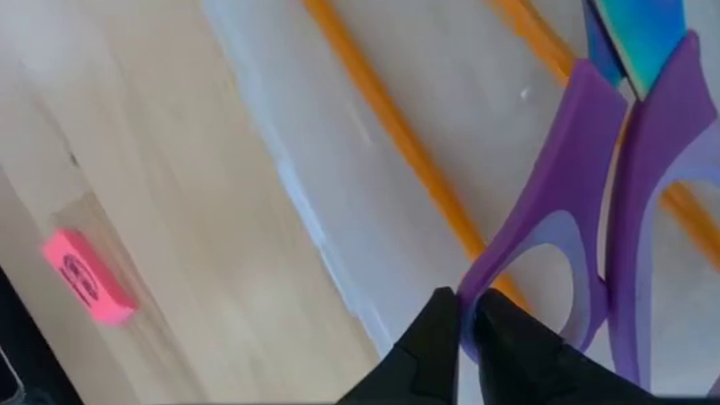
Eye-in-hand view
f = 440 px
Input: Horizontally speaking, is the purple scissors near <681, 147> between the tiny pink eraser near <68, 250> and the right edge of the image?
Output: yes
Input: Which of the tiny pink eraser near <68, 250> or the purple scissors near <681, 147> could the wrist camera touch with a shorter straight move?
Output: the purple scissors
Input: If the purple scissors near <681, 147> is dragged toward the tiny pink eraser near <68, 250>, which side of the purple scissors near <681, 147> leads, right or left?
Output: left
Input: If a portrait-mode effect kept the foreground crisp and blurred the background, which of the purple scissors near <681, 147> or the tiny pink eraser near <68, 250> would end up blurrier?
Output: the tiny pink eraser
